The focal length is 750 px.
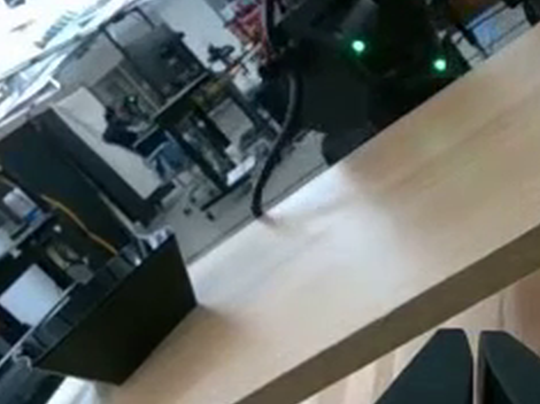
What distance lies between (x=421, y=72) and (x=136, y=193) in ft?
10.061

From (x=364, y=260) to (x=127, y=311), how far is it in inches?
5.27

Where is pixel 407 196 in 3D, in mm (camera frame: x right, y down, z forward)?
(56, -2, 298)

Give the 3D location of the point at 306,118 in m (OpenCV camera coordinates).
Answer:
(0.024, -0.051, 0.466)

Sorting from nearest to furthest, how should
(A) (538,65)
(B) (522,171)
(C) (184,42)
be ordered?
(B) (522,171), (A) (538,65), (C) (184,42)

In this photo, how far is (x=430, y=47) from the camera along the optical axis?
0.492 meters

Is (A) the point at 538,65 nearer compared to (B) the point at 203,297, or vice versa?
(A) the point at 538,65

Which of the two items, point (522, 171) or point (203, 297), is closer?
point (522, 171)

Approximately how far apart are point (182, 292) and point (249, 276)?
37 millimetres

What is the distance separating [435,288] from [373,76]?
10.15 inches

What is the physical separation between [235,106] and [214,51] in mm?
321

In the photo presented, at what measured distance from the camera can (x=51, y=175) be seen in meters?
3.431

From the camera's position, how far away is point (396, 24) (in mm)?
478

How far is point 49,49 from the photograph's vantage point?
3.547 m

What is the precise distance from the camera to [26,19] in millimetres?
3555

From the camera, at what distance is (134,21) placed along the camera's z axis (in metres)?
3.596

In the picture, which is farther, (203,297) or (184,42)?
(184,42)

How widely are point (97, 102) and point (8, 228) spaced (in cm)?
68.0

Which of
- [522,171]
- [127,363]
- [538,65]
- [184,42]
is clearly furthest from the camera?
[184,42]

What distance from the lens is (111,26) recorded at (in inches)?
141.10

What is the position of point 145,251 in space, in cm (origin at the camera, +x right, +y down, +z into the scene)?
(-5.7, 2.4, 37.6)

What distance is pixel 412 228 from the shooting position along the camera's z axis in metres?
0.268

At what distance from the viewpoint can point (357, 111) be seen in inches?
17.76
